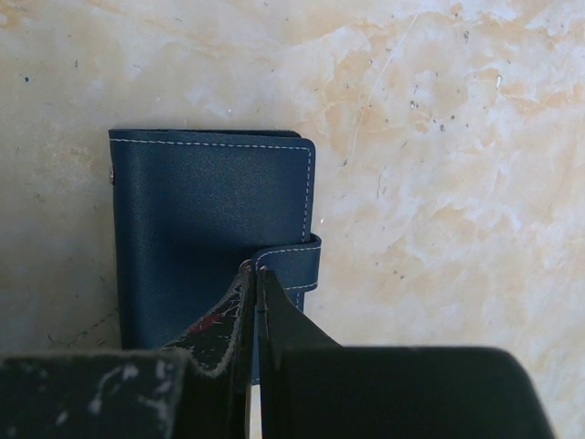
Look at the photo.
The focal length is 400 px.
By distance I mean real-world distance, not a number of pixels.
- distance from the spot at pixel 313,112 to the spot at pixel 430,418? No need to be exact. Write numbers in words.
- One hundred fifty millimetres
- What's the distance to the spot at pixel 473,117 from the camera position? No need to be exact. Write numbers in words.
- Two hundred millimetres
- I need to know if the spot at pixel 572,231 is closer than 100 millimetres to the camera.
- No
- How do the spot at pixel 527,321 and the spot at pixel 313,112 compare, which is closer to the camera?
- The spot at pixel 313,112
